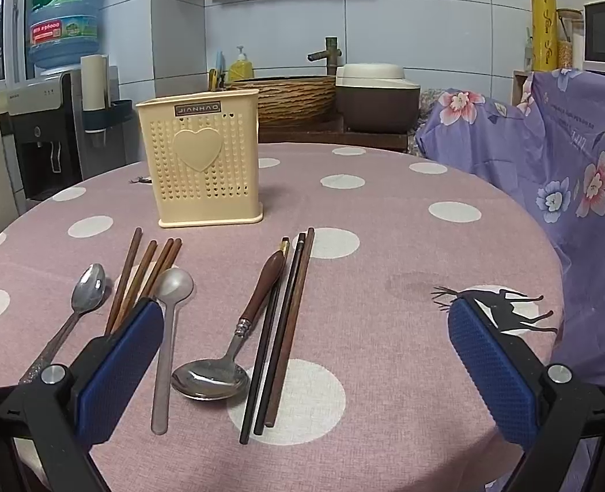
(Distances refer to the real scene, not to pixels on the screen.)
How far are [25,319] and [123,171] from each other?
481 millimetres

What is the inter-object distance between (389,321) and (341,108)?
0.779 m

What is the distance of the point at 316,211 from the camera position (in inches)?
17.84

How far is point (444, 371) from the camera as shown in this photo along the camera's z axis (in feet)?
0.692

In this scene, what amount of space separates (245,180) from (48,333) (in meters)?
0.271

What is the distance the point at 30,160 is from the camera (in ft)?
3.017

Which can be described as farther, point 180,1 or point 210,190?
point 180,1

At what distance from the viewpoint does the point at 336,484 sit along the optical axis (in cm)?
14.9

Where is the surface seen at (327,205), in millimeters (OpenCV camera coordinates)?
(33, -54, 470)

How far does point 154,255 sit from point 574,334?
767 millimetres

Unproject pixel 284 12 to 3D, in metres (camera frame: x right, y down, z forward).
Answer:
(-0.074, -0.899, 1.164)

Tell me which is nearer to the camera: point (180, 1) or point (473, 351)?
point (473, 351)

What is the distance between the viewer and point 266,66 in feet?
4.196

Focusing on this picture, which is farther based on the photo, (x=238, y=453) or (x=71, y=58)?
(x=71, y=58)

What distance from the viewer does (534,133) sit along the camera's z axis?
2.706 feet

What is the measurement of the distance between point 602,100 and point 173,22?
4.457ft

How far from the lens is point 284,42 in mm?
1222

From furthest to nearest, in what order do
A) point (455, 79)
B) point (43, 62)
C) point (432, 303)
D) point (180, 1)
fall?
point (455, 79)
point (180, 1)
point (43, 62)
point (432, 303)

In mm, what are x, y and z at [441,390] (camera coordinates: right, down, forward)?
(86, 93, 197)

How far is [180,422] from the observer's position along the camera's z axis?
7.22 inches

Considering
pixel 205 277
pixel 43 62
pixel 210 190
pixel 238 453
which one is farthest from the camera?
pixel 43 62

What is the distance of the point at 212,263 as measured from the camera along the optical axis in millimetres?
347

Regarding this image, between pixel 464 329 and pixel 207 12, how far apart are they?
1546 millimetres
